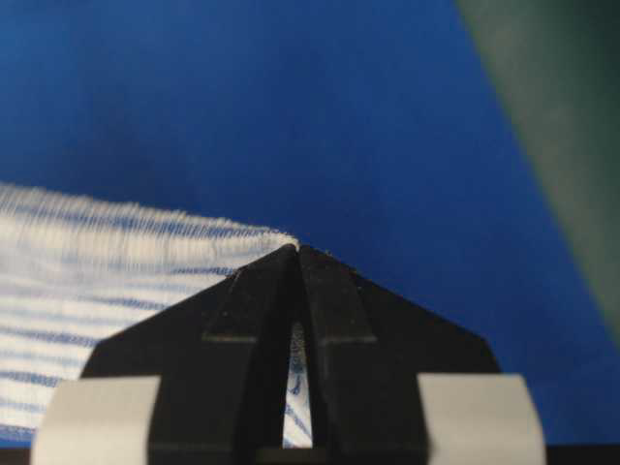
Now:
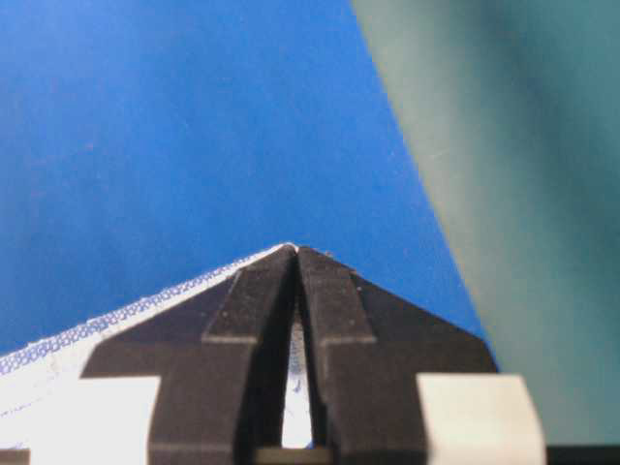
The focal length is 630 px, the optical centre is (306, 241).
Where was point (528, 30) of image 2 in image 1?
out of view
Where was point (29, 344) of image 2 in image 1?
hidden
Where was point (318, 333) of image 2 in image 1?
on the gripper
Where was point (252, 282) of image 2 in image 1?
on the gripper
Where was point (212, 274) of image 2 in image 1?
hidden
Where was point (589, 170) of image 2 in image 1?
out of view
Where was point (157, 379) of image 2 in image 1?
on the gripper
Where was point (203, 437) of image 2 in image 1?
on the gripper
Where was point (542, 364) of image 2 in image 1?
out of view
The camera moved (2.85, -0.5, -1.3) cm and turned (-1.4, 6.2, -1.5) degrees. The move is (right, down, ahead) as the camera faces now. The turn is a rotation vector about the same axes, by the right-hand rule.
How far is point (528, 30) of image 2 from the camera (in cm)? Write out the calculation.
In image 1: out of view, so can't triangulate
Depth by eye ≈ 37.7 cm
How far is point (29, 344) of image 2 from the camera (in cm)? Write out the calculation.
In image 1: hidden, so can't triangulate
Depth by eye ≈ 28.9 cm
